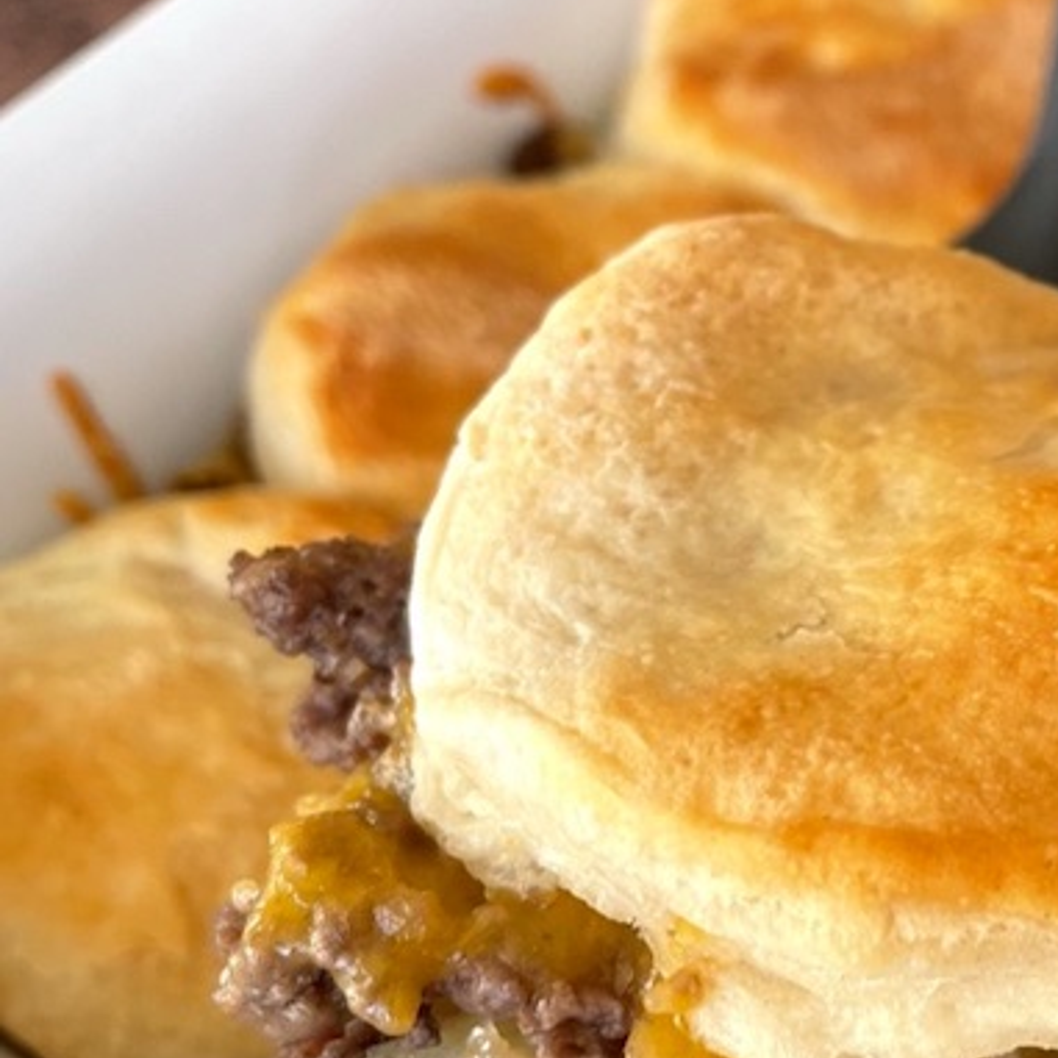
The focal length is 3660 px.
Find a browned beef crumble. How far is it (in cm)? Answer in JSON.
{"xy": [337, 637], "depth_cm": 25.9}
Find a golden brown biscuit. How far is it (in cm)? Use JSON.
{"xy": [1023, 687], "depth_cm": 23.5}
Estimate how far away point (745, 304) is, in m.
0.257
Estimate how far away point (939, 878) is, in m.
0.226
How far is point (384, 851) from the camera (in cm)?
24.4
